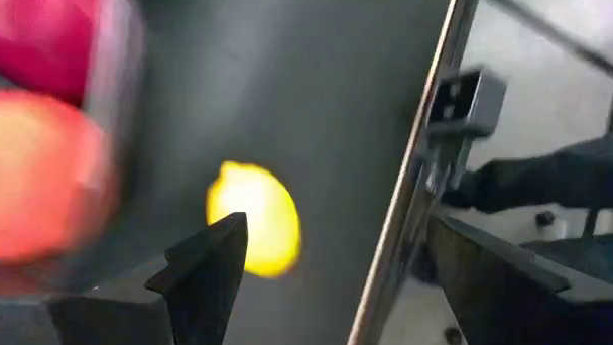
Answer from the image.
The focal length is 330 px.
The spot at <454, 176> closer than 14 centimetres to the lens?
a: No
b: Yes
a
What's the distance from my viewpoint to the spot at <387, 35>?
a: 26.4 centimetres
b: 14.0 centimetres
a
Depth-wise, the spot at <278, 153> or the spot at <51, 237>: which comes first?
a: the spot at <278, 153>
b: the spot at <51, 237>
b
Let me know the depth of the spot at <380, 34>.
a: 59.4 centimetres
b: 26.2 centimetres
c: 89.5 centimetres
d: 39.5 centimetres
b
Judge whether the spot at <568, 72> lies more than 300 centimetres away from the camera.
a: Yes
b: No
b
